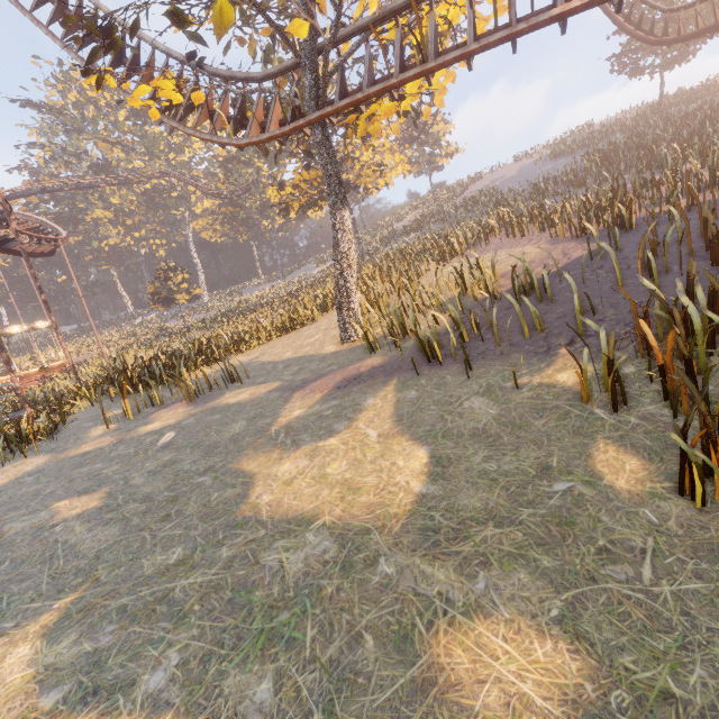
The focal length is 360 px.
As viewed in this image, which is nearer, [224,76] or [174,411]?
[174,411]

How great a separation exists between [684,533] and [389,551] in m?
2.43

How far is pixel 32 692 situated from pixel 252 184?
55.2m

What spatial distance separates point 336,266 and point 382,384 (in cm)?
502

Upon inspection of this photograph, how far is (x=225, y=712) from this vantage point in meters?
2.38

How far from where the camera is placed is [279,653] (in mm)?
2693

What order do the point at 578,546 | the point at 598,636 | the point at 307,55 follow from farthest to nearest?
1. the point at 307,55
2. the point at 578,546
3. the point at 598,636

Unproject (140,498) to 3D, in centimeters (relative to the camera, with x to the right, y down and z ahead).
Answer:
(-335, 212, 550)

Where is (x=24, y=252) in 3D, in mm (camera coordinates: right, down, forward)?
(-14371, -4598, 15406)

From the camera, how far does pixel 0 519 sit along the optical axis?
5957 millimetres

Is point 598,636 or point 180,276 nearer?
point 598,636

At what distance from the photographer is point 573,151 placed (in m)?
40.2

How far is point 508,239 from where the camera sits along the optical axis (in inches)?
672

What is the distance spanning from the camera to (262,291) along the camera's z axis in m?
46.5

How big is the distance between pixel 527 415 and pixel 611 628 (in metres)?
3.00

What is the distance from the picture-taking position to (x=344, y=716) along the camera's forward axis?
2223 millimetres

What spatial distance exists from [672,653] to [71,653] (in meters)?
4.52

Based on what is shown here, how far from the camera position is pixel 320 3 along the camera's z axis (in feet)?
41.0

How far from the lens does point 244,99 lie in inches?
472

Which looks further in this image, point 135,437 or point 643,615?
point 135,437

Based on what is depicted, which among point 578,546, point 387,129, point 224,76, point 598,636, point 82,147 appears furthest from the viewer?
point 82,147

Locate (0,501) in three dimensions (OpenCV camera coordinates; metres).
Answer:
(-6.75, 2.67, 6.76)

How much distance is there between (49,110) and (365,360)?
7485cm
